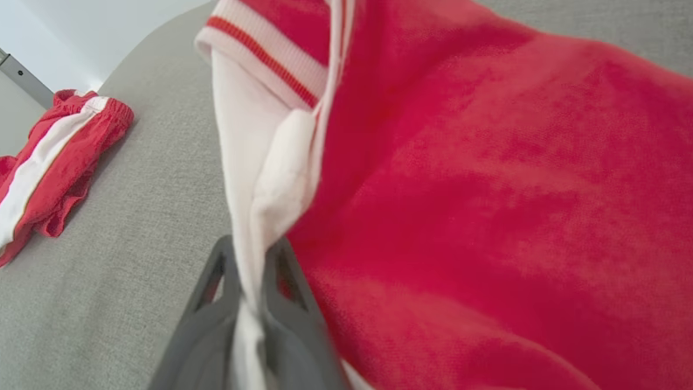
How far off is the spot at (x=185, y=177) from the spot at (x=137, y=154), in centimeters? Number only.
8.4
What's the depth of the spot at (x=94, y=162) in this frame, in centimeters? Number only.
33.9
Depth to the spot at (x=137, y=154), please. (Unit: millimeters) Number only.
326
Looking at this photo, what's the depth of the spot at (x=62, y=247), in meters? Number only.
0.307
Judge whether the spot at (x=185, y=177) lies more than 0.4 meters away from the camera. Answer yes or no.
No.
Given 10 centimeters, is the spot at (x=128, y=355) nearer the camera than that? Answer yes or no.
No.
